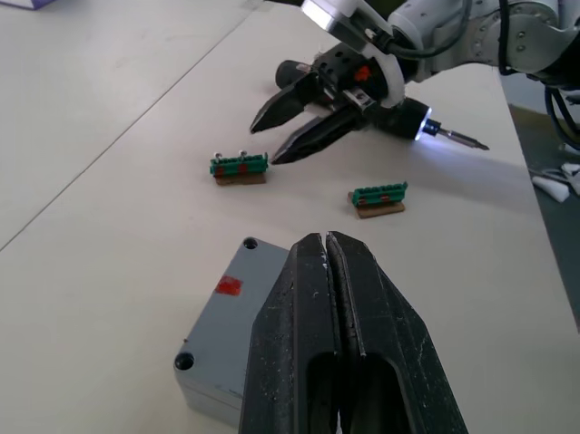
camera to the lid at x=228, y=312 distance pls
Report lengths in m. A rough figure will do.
0.17 metres or so.
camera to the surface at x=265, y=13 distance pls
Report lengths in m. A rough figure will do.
0.57 metres or so.
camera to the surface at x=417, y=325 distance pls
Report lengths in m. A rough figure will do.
0.06 metres or so.
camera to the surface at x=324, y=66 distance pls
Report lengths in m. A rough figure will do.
0.28 metres or so.
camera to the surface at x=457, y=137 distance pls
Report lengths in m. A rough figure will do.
0.37 metres or so.
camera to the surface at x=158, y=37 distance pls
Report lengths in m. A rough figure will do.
0.46 metres or so.
